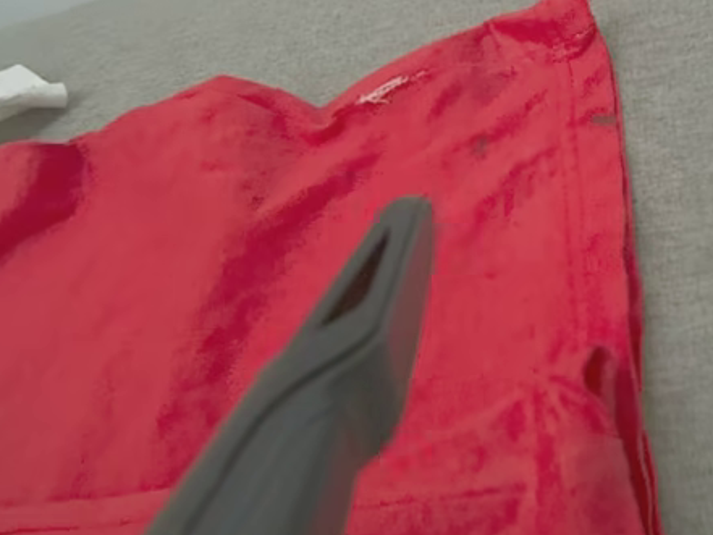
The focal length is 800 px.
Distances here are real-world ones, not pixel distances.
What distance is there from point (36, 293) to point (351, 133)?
0.378 feet

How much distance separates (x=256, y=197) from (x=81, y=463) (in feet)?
0.278

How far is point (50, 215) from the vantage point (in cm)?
31.8

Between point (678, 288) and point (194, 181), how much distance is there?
6.36 inches

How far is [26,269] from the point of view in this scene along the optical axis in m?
0.310

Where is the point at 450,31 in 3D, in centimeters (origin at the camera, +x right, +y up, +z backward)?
(3.4, 9.1, -30.0)

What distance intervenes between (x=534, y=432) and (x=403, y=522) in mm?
34

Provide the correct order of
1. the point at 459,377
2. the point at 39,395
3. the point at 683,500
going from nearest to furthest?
1. the point at 683,500
2. the point at 459,377
3. the point at 39,395

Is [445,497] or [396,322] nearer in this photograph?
[396,322]

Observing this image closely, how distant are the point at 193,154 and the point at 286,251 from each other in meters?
0.055

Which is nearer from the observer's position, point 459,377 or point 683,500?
point 683,500

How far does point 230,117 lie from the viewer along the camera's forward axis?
28.0cm

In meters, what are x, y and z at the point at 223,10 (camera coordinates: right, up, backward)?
(-0.064, 0.127, -0.409)

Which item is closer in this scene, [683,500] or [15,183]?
[683,500]

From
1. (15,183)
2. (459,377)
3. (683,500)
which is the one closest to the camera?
(683,500)

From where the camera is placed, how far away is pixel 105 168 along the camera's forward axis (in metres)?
0.317

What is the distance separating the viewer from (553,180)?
218 millimetres

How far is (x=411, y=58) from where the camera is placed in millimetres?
268

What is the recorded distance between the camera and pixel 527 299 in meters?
0.198

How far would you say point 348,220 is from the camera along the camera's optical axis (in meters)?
0.248

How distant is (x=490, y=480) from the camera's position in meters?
0.176

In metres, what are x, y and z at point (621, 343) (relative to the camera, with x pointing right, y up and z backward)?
(0.058, -0.018, -0.172)

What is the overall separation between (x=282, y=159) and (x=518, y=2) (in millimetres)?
108
